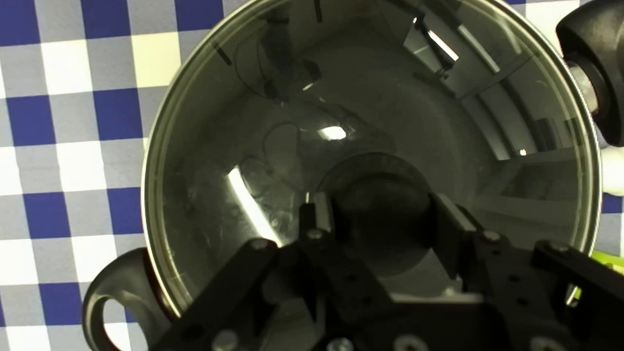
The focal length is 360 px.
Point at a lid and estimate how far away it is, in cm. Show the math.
Location: (334, 93)
Edges: (146, 167), (582, 101)
Size in pixels = √((582 - 146)² + (167 - 101)²) = 441 px
True size ≈ 23.1 cm
Distance from the camera = focal length · true size / size in pixels = 360 · 23.1 / 441 = 18.9 cm
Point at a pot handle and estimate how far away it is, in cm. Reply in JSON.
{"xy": [122, 284], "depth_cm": 22.4}
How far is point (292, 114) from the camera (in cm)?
19.9
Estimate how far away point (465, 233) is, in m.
0.129
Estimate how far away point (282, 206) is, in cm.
20.0
